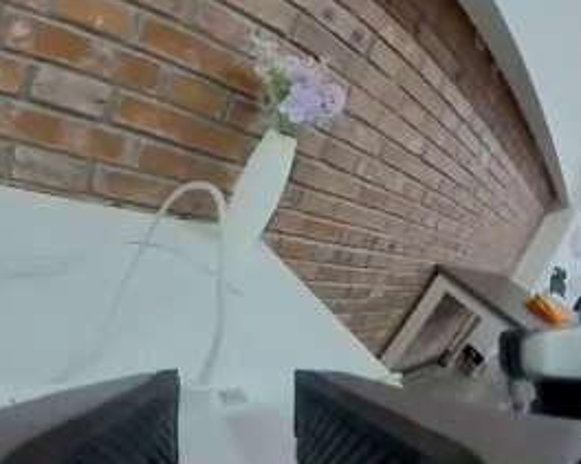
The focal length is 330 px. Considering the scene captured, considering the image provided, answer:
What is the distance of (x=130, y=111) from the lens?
441 mm

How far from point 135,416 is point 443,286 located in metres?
1.425

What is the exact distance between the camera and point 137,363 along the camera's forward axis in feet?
0.868

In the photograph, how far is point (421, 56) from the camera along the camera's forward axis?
2.406ft

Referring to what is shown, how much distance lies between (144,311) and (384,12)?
0.712m

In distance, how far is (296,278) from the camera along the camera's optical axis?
0.579 meters

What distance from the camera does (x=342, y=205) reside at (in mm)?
822

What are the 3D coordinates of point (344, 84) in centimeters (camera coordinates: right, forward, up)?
(11.6, 64.6, 30.1)

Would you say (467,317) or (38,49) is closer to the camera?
(38,49)

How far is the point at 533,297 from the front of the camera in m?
1.465

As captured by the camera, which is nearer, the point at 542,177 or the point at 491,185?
the point at 491,185

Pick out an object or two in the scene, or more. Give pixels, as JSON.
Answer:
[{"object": "cable", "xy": [218, 289]}]

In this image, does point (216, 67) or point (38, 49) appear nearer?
point (38, 49)

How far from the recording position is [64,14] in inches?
12.72

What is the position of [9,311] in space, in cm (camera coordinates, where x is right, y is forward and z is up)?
(-24.4, 23.0, -7.5)

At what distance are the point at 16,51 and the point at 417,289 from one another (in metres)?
1.446

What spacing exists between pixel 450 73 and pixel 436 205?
1.460 ft

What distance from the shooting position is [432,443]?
0.056 meters
